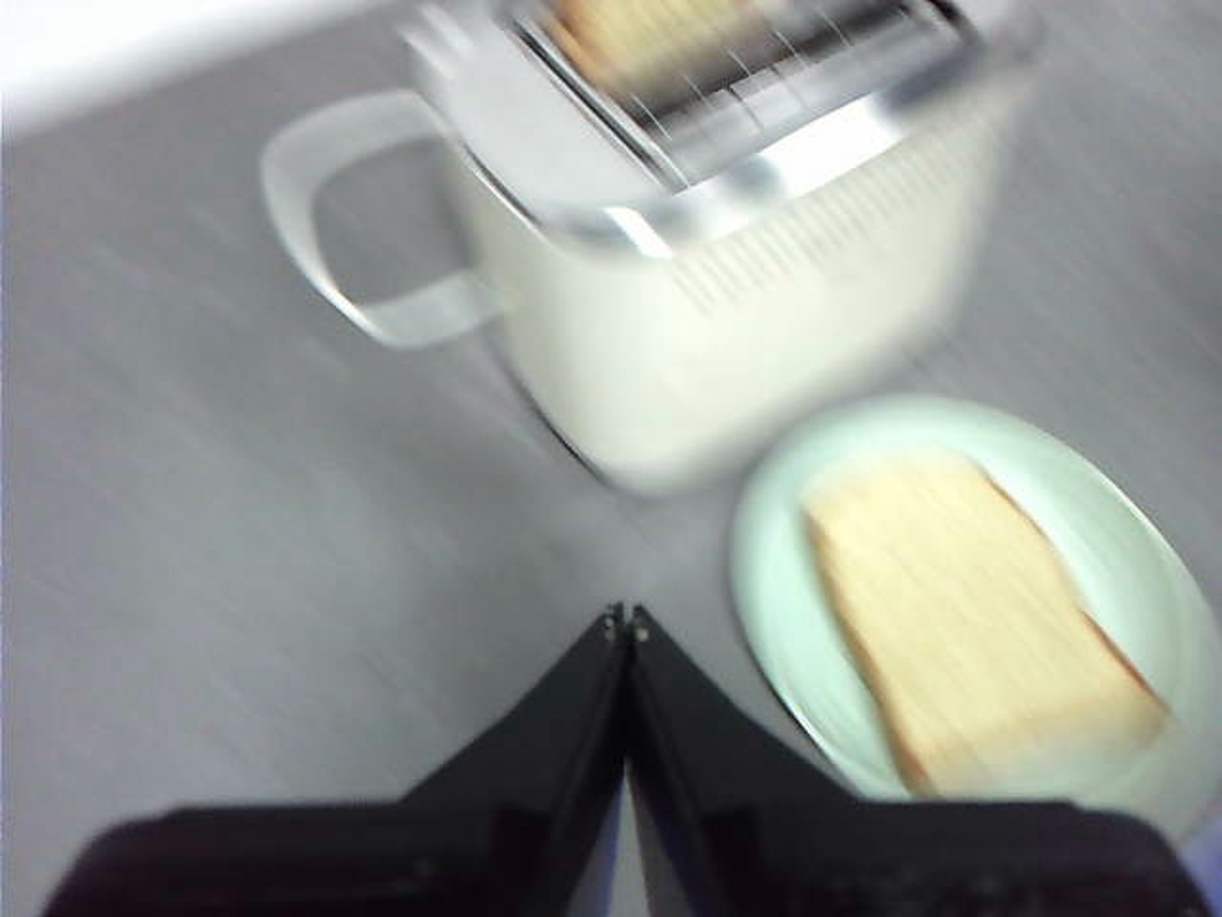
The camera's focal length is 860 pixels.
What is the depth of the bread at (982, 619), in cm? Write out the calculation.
Real size ~ 16.2 cm
Endpoints: (916, 454), (1044, 770)
Size in pixels = sqrt((1044 - 916)**2 + (770 - 454)**2) = 341 px
Depth = focal length * real size / size in pixels = 860 * 16.2 / 341 = 40.9 cm
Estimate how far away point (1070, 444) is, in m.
0.465
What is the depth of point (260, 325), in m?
0.548
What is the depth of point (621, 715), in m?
0.113
